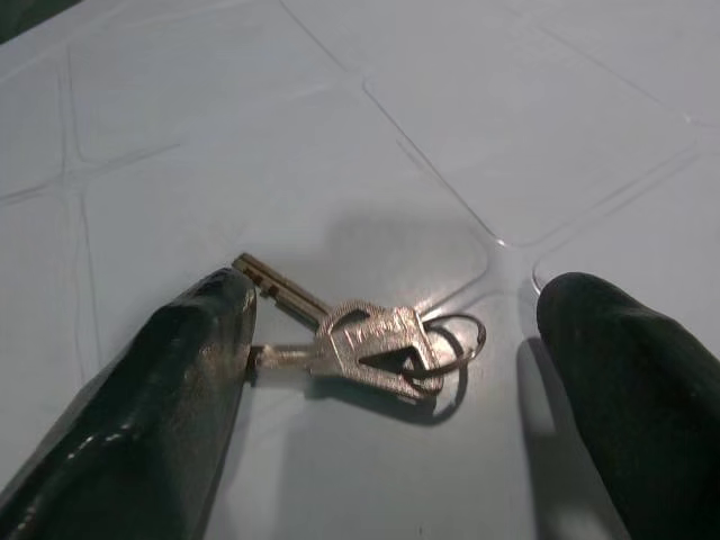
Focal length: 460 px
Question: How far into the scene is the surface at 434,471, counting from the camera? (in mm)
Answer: 91 mm

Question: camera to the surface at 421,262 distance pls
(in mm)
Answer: 122 mm

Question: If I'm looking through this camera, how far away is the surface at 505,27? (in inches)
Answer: 8.6 in

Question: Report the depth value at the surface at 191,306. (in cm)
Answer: 7.6 cm

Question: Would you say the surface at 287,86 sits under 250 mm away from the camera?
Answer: Yes

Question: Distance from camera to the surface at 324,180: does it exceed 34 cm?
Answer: No

